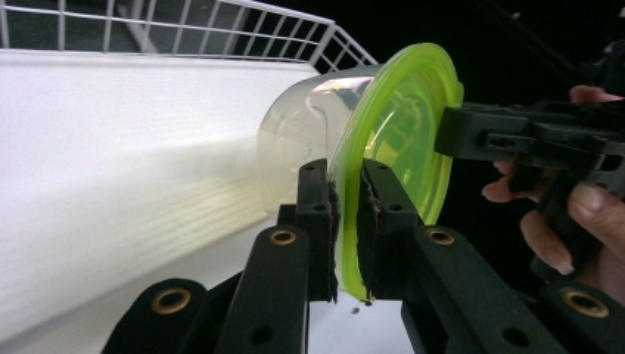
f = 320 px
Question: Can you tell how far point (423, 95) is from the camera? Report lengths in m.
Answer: 0.158

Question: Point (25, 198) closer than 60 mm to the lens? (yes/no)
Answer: No.

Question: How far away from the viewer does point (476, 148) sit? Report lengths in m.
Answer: 0.164

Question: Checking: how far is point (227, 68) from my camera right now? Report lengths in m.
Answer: 0.286

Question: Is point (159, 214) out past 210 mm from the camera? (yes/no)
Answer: No.

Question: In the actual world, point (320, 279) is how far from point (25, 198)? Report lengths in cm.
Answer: 13.7

